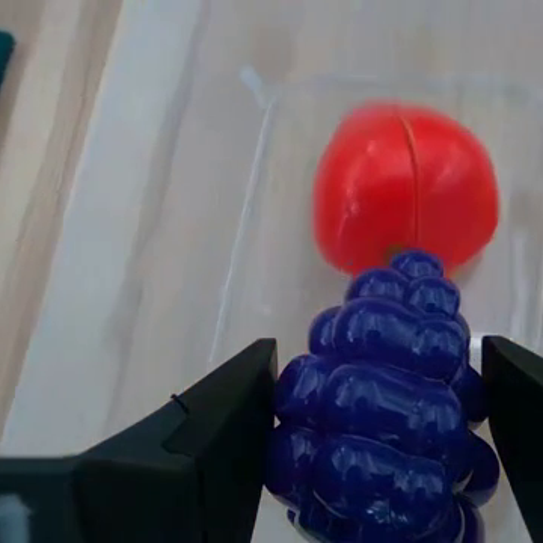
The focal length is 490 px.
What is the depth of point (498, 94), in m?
0.204
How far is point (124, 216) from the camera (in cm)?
22.5
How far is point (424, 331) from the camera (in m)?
0.100
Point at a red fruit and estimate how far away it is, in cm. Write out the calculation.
Pixel: (408, 196)
Opposite edges: (314, 188), (495, 188)
Span in the image = 495 - 314 = 181 px
Actual span ~ 5.7 cm
Depth = focal length * actual span / span in the image = 490 * 5.7 / 181 = 15.4 cm
